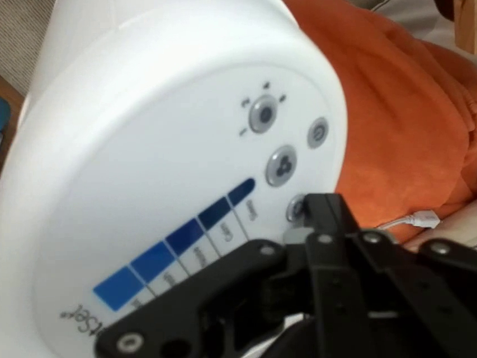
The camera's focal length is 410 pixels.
Q1. Is the blue graded bar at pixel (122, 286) narrow enough for a parallel gripper with a 25 millimeters stroke?
A1. yes

Q2. Move the blue graded bar, not the camera: which way, horizontally, gets it centred in the image?
A2. right

